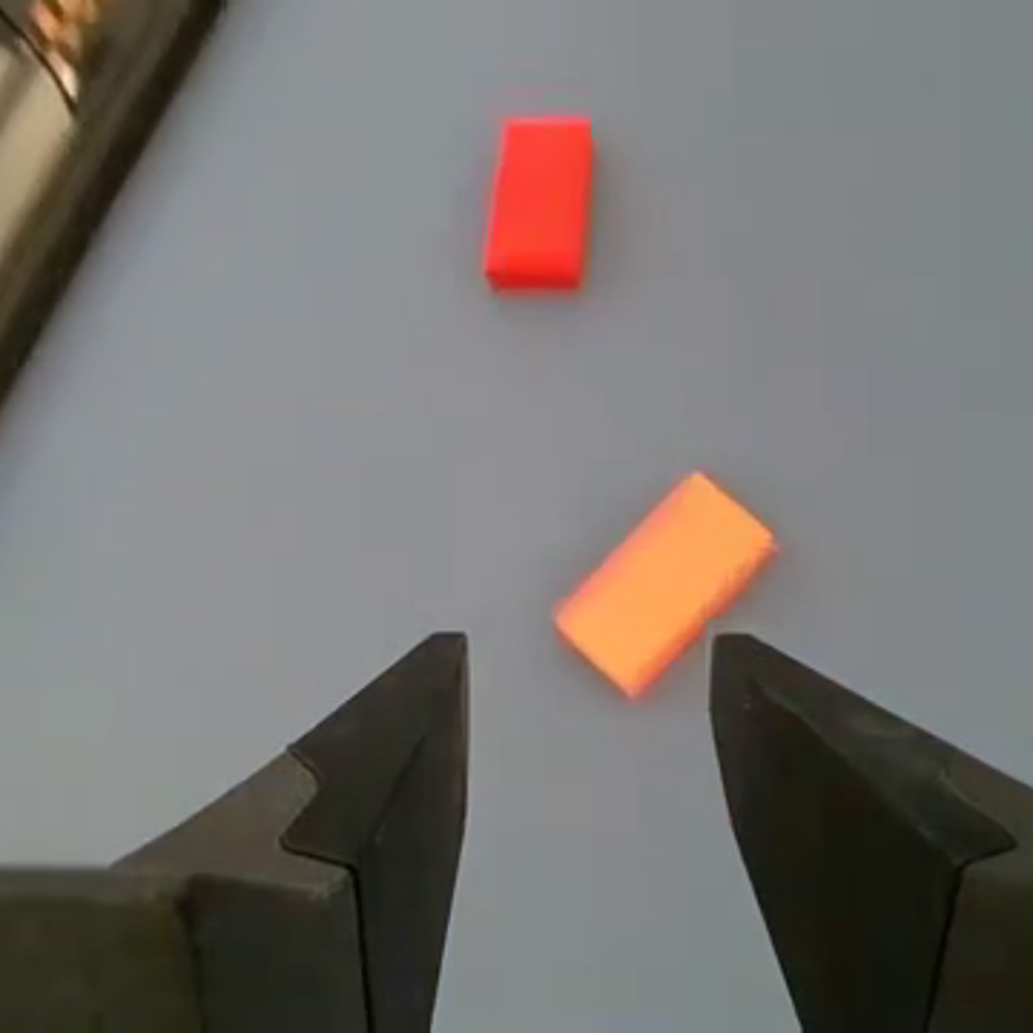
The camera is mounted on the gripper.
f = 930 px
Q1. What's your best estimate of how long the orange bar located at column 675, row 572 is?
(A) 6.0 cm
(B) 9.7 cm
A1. A

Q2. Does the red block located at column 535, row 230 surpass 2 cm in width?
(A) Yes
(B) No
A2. A

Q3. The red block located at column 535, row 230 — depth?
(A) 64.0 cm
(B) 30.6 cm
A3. B

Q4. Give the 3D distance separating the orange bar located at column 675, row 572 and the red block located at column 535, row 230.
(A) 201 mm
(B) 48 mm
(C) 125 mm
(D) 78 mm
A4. C

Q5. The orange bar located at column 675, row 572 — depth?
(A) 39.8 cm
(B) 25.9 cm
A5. B

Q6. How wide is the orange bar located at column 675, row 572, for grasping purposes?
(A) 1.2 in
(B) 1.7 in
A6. A

